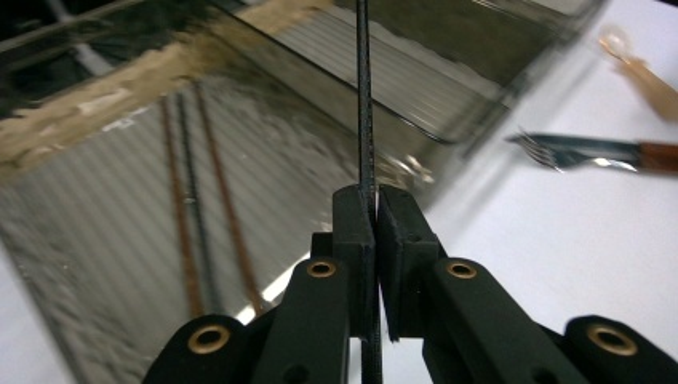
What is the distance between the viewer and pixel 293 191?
0.253 metres

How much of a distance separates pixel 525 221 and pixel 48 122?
36.5 cm

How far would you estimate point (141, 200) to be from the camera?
245 mm

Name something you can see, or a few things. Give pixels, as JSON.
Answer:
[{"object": "thin black chopstick", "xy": [365, 112]}]

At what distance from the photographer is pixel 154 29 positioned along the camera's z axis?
277mm

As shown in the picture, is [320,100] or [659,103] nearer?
[320,100]

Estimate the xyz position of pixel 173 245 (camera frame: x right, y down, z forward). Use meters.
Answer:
(-0.108, 0.035, 0.227)

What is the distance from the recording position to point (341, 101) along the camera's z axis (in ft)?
0.723

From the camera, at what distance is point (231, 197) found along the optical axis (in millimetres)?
248

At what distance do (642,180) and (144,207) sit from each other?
1.240 feet

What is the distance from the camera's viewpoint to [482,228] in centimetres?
24.4

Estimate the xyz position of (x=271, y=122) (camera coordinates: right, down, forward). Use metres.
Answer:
(-0.049, -0.050, 0.251)

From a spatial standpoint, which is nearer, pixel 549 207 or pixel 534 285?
pixel 534 285

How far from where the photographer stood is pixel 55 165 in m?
0.260

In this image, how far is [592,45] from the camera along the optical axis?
0.372 meters

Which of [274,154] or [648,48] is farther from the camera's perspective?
[648,48]

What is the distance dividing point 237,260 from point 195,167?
86 mm

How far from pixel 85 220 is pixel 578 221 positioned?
0.347 m
